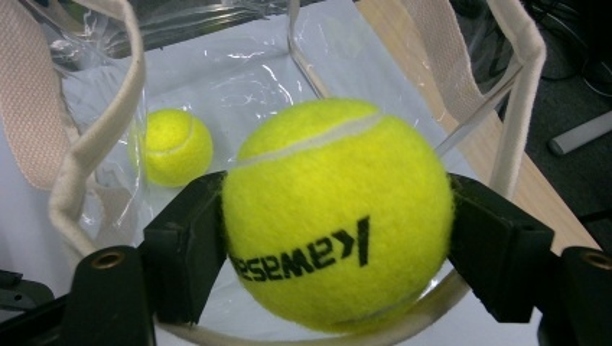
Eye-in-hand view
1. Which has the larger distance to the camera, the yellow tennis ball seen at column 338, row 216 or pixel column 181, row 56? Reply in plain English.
Pixel column 181, row 56 is the farther one.
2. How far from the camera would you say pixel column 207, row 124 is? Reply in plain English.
Roughly 12.6in.
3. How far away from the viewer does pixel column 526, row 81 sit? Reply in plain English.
That's 4.7in.
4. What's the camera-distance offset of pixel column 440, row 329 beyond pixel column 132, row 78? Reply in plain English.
Pixel column 440, row 329 is farther by 7.0in.
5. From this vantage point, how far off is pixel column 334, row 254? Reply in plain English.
2.6in or so.
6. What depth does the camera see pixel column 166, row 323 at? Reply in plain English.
I'd estimate 2.7in.
